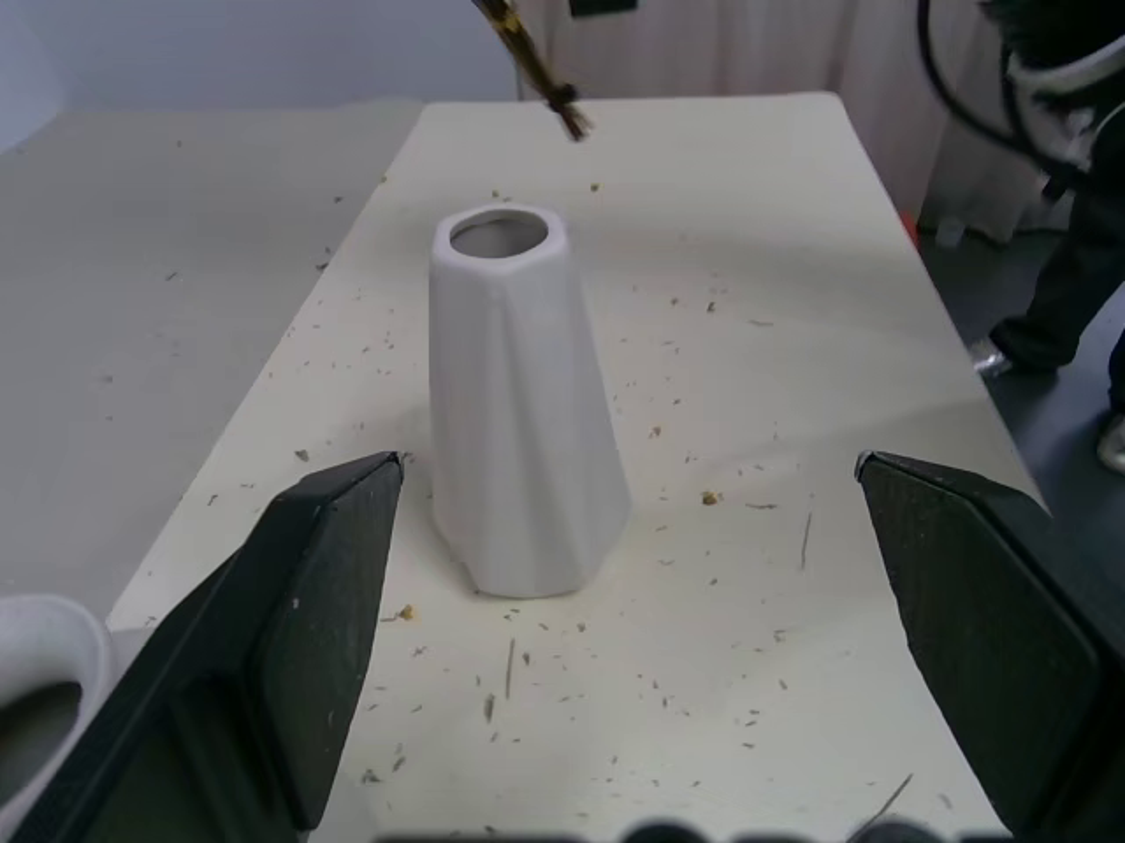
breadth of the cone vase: 0.059 m
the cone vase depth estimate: 0.218 m
